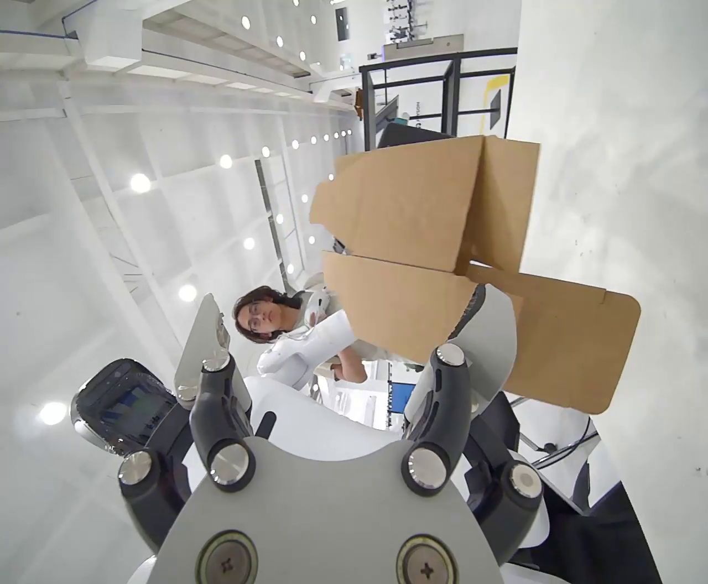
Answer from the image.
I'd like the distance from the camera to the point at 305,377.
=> 661 millimetres
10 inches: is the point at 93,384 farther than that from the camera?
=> yes
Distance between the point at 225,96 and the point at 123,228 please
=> 2656 millimetres
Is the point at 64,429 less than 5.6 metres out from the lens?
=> yes
